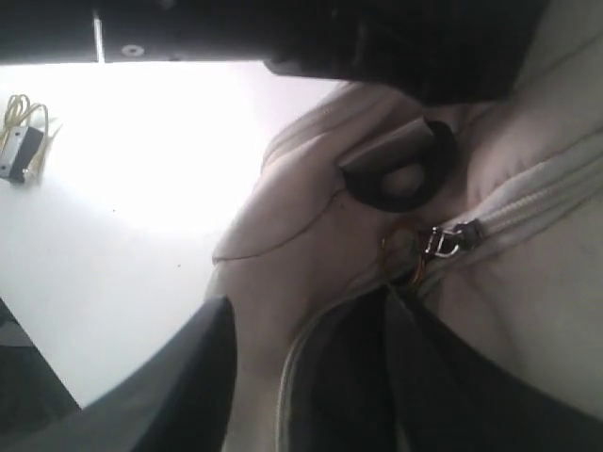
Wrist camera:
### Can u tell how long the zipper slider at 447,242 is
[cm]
~1.9 cm

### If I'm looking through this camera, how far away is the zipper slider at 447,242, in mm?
~159 mm

